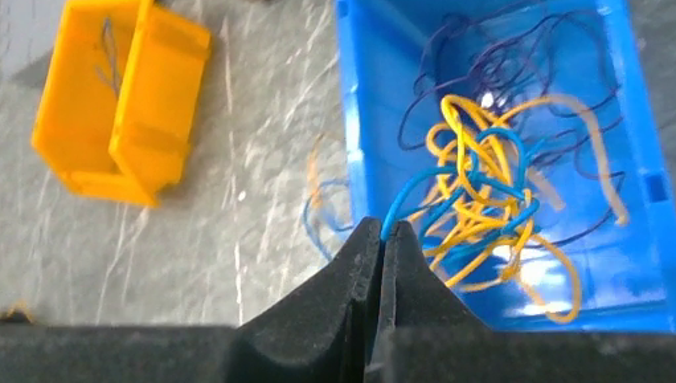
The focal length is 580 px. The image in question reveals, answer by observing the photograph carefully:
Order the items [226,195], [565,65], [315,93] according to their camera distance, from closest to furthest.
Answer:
[565,65]
[315,93]
[226,195]

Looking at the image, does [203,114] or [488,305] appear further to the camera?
[203,114]

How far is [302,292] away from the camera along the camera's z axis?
3.71 inches

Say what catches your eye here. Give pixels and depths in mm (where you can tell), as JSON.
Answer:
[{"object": "blue bin", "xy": [646, 161], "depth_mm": 225}, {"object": "cables", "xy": [478, 180]}]

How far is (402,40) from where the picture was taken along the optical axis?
0.369m

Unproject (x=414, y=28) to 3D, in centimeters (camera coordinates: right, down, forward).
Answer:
(5.3, -11.1, 38.5)

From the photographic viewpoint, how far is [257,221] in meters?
0.487

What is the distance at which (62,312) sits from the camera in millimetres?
609

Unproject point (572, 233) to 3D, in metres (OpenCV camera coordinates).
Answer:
(0.145, 0.026, 0.343)

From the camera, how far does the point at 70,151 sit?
1.852 ft

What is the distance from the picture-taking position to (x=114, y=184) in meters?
0.527

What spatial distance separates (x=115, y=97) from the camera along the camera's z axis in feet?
1.944

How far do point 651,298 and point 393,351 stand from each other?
33.5 centimetres

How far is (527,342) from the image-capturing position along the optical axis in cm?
3.2

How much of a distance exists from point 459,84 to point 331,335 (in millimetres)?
348

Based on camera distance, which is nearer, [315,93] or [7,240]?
[315,93]

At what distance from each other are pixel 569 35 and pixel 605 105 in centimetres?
5.5

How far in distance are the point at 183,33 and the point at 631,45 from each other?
39.4cm
